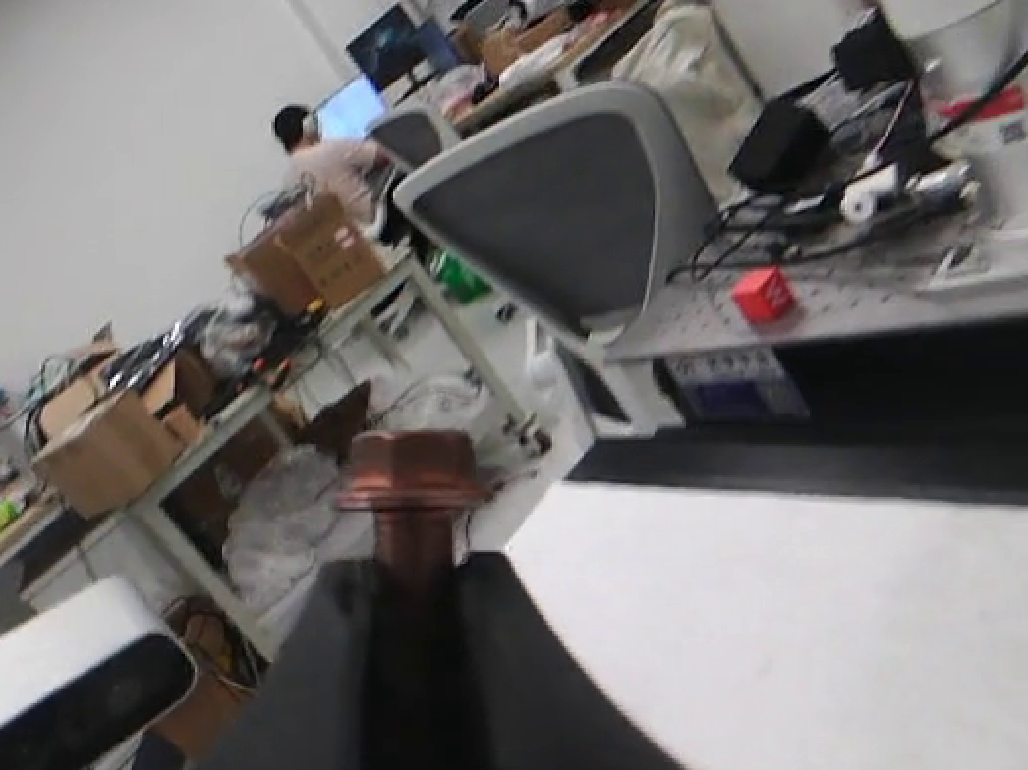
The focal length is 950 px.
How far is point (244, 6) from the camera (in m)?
3.623
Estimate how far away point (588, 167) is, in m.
1.154
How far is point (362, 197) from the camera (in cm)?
340.9
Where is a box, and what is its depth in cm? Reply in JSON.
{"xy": [113, 452], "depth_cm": 191.7}
